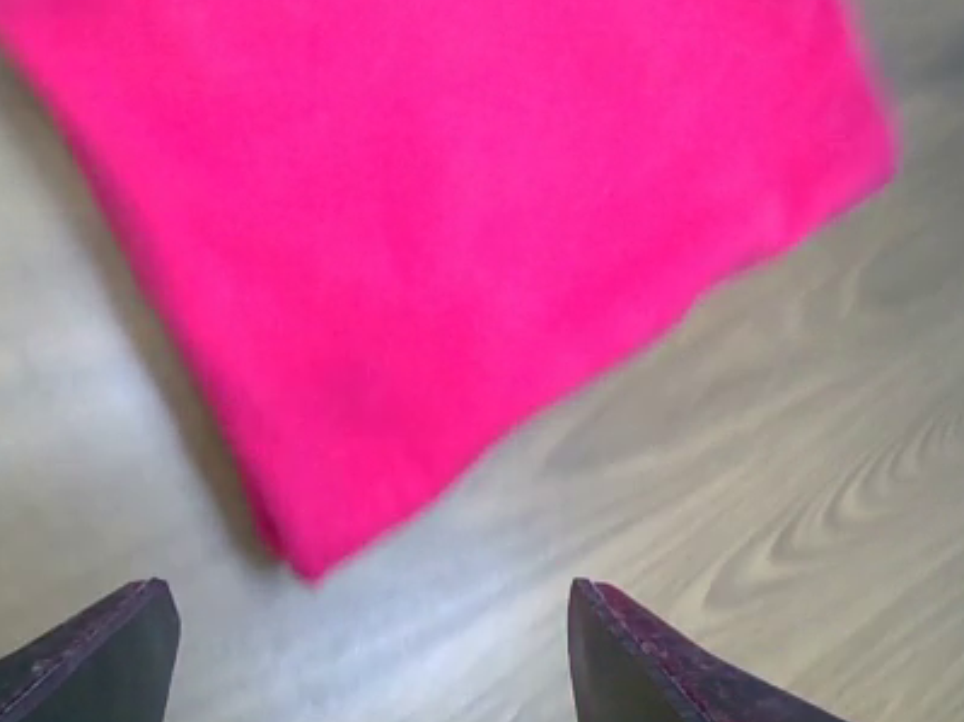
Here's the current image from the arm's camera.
**Under 2.7 inches from my fingertips to the red cloth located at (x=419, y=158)? Reply YES or NO.**
NO

